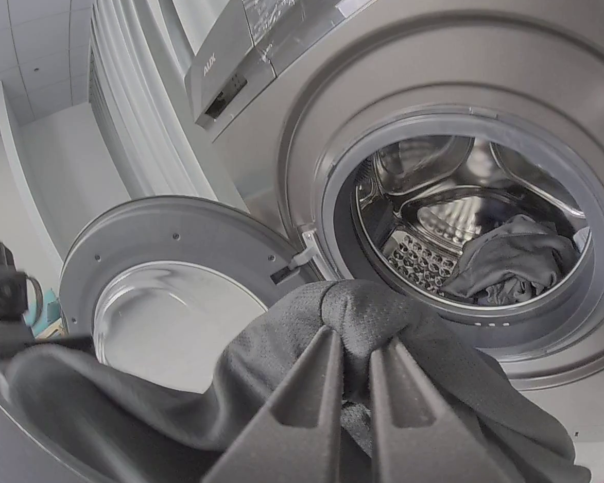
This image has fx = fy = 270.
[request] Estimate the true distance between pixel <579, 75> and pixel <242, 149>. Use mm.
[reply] 375 millimeters
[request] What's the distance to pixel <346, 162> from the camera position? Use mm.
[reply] 255 millimeters
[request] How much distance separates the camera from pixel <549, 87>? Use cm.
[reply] 10.6 centimeters
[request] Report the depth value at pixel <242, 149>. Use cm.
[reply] 36.0 centimeters
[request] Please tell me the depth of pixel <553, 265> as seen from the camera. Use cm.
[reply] 25.3 centimeters
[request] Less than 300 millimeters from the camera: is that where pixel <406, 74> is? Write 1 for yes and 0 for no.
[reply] 1
